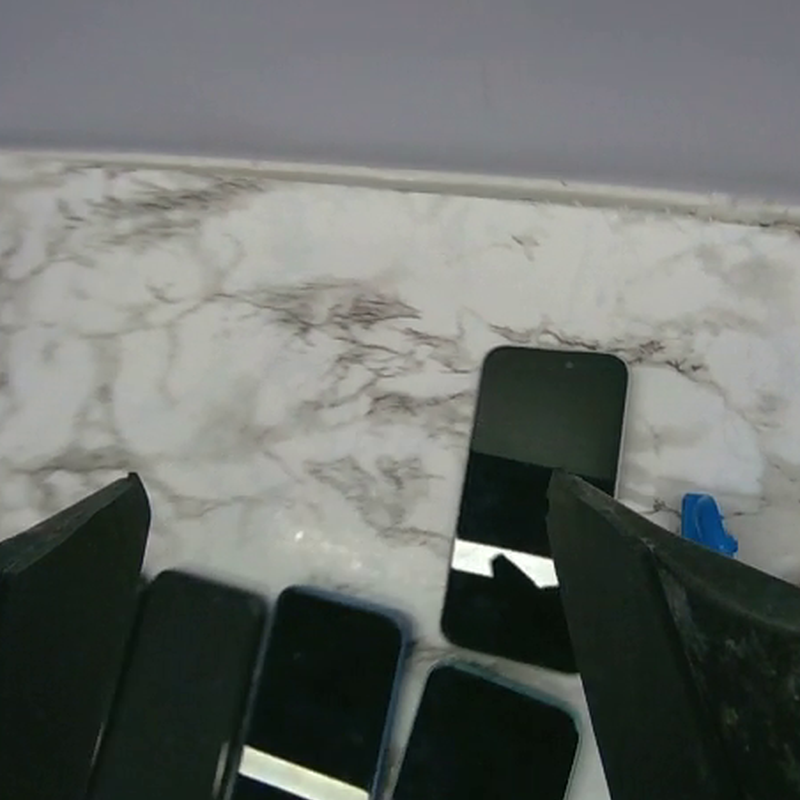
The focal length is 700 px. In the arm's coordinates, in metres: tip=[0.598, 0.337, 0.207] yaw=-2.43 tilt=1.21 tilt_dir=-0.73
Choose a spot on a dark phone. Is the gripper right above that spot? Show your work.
Dark phone: pixel (331, 661)
Going straight down, the gripper lands at: (495, 565)
Offset right in the image ≈ -0.081 m
Offset up in the image ≈ -0.041 m
Image right, in the arm's axes = (cos(yaw), sin(yaw)) = (cos(-2.43), sin(-2.43)) = (-0.757, -0.653)
Image up, in the arm's axes = (-sin(yaw), cos(yaw)) = (0.653, -0.757)
Move = offset right * image right + offset up * image up = -0.081 * (-0.757, -0.653) + (-0.041) * (0.653, -0.757) = (0.035, 0.084) m
New position = tip + move = (0.598, 0.337) + (0.035, 0.084) = (0.633, 0.421) m
Distance to move = sqrt(0.035^2 + 0.084^2) = 0.091 m
Lined up (within 0.02 m)? 0.091 >= 0.02, so no
